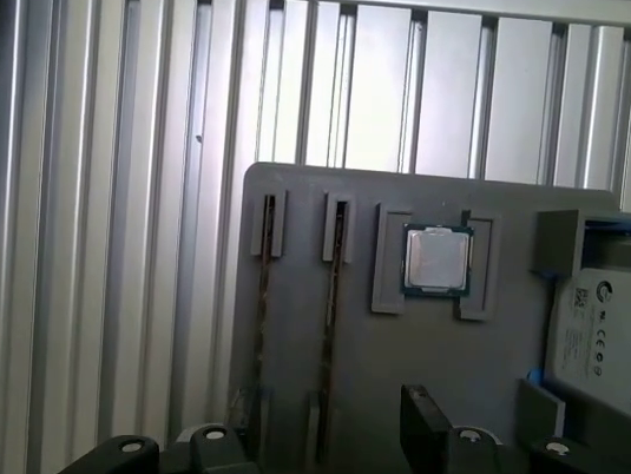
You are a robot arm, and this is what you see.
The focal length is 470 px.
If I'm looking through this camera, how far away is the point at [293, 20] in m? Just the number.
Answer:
0.254
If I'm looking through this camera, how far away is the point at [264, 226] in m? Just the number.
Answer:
0.235
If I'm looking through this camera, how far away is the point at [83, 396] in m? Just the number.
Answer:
0.252
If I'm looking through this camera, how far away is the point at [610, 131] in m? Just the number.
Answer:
0.261
